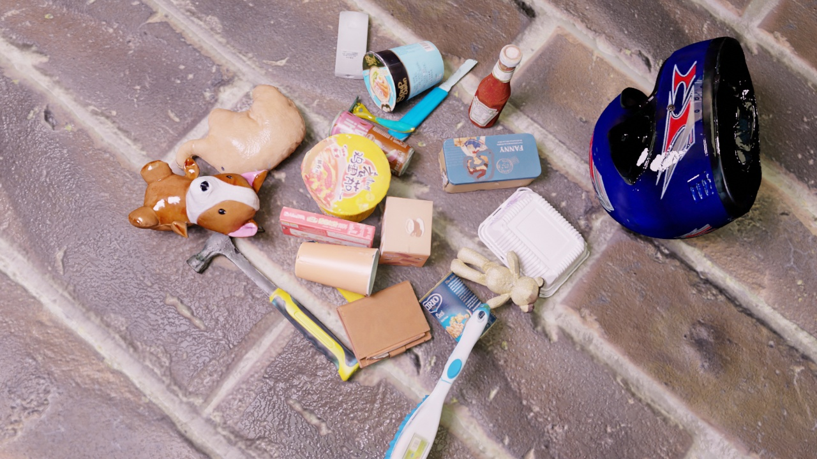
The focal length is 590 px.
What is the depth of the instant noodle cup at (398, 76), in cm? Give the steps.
Edges: (364, 83), (443, 68)
Real size ≈ 14.5 cm
Size in the image = √((443 - 364)² + (83 - 68)²) = 80 px
Depth = focal length × real size / size in the image = 590 × 14.5 / 80 = 106.9 cm
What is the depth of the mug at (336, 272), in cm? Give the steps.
Edges: (295, 257), (375, 273)
Real size ≈ 13.1 cm
Size in the image = √((375 - 295)² + (273 - 257)²) = 82 px
Depth = focal length × real size / size in the image = 590 × 13.1 / 82 = 94.3 cm
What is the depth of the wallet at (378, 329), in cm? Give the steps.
Edges: (348, 339), (422, 308)
Real size ≈ 12.9 cm
Size in the image = √((422 - 348)² + (339 - 308)²) = 80 px
Depth = focal length × real size / size in the image = 590 × 12.9 / 80 = 95.1 cm
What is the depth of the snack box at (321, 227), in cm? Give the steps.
Edges: (279, 219), (373, 239)
Real size ≈ 15.9 cm
Size in the image = √((373 - 279)² + (239 - 219)²) = 96 px
Depth = focal length × real size / size in the image = 590 × 15.9 / 96 = 97.7 cm
